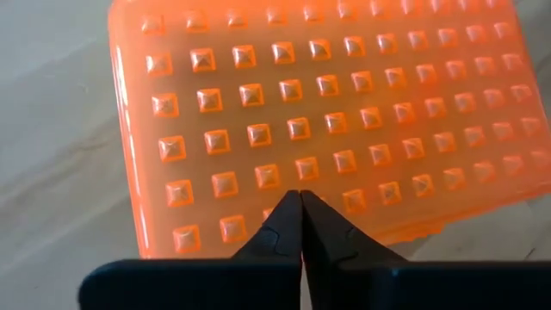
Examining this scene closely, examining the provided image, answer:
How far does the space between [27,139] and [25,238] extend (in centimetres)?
5.2

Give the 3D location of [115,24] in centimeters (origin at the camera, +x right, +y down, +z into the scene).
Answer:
(-7.2, -5.9, 12.2)

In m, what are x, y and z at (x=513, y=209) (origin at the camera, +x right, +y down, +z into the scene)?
(0.178, 0.040, 0.208)

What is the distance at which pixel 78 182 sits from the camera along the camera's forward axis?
0.150 metres

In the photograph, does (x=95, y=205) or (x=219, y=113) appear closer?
(x=219, y=113)

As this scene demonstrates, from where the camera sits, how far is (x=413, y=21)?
14.6cm

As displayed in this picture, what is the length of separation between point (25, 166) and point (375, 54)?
19.2cm

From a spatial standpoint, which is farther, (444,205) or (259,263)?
(444,205)

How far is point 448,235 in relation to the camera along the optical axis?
193 millimetres

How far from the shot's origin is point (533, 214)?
0.210m

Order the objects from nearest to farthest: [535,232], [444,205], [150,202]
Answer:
[150,202], [444,205], [535,232]

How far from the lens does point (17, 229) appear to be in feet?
0.466

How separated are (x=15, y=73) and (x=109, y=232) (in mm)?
101

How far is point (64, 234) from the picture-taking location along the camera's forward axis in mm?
146

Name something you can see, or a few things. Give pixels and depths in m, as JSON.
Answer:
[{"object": "supply box", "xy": [326, 121], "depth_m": 0.134}]

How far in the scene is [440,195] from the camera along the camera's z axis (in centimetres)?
14.0

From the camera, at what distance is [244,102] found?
12.8 centimetres
